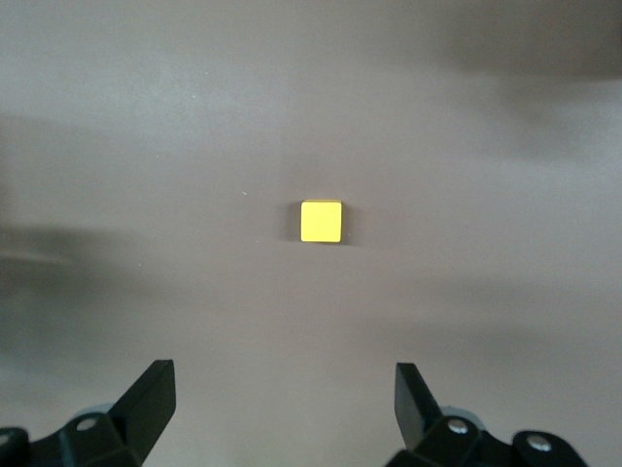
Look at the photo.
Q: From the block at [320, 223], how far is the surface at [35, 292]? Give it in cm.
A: Roughly 45 centimetres in a straight line.
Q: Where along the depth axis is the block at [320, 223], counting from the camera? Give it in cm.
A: Estimated at 47 centimetres.
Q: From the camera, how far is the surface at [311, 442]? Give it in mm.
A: Maybe 574 millimetres.
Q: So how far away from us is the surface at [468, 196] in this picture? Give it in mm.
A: Looks like 499 millimetres.
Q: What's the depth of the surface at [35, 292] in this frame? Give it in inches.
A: Its depth is about 22 inches.
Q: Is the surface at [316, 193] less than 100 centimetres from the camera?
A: yes
